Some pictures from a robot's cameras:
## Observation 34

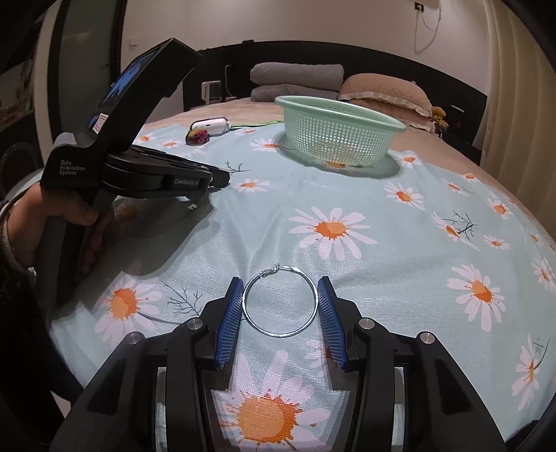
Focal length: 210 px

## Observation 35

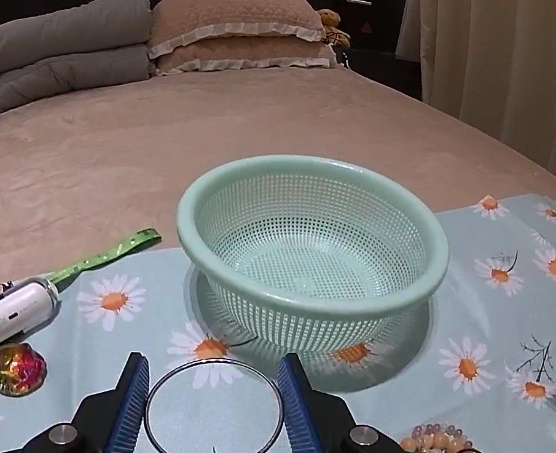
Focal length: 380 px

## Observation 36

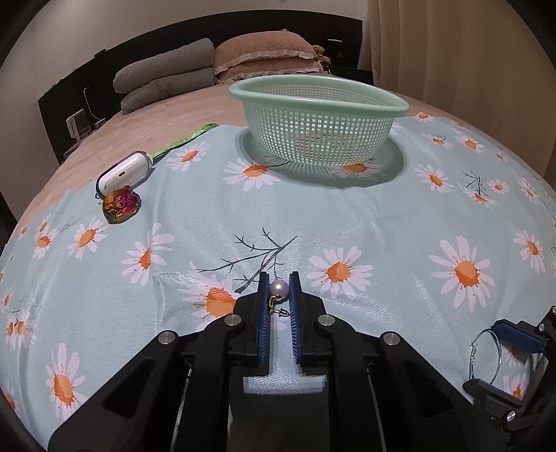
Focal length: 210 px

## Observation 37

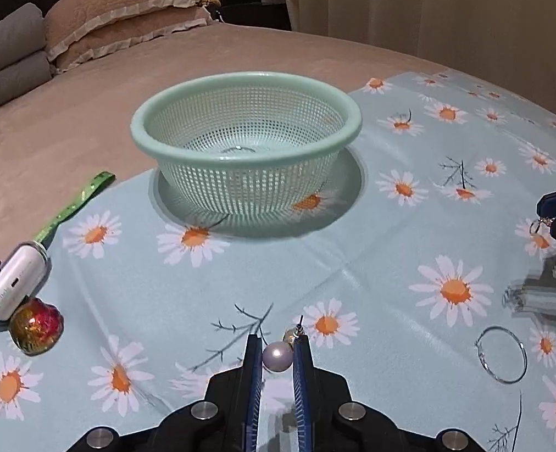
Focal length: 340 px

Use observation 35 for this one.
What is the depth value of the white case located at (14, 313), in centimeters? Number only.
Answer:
24
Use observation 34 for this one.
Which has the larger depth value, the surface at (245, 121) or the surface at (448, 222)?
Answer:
surface at (245, 121)
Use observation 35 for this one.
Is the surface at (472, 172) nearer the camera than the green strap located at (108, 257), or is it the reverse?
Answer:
green strap located at (108, 257)
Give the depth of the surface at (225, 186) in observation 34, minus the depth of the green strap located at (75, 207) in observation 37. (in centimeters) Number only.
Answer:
-10
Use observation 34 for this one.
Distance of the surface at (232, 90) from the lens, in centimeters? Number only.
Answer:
167
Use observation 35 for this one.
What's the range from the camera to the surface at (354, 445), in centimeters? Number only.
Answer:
7
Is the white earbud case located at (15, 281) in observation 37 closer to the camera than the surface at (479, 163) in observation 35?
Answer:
Yes
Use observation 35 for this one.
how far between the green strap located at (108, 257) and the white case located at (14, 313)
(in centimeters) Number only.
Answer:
11
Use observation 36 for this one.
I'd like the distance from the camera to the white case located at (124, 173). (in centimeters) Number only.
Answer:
21
